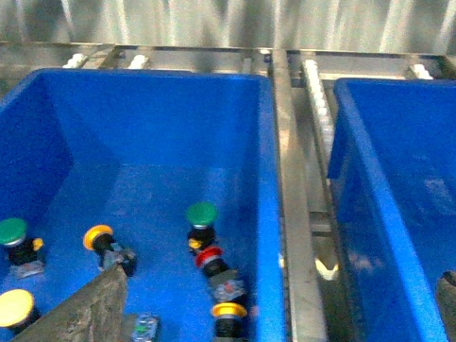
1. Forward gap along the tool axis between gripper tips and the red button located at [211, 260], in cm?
28.6 cm
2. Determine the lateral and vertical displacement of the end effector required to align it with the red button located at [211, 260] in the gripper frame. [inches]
1.8 in to the left / 9.1 in down
